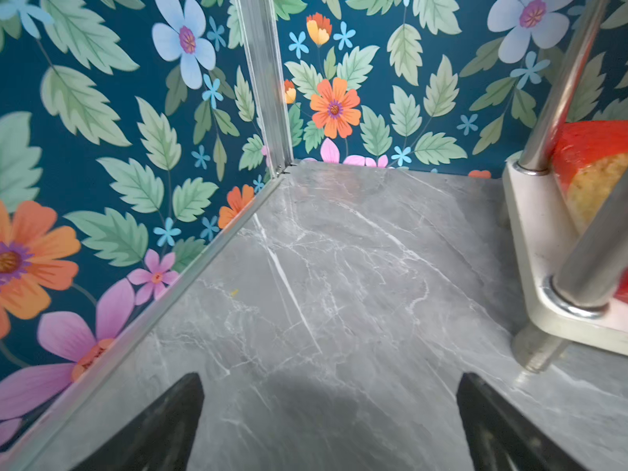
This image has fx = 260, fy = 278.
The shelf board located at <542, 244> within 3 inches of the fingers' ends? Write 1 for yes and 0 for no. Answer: 0
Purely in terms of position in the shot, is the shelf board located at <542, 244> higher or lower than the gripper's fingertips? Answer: higher
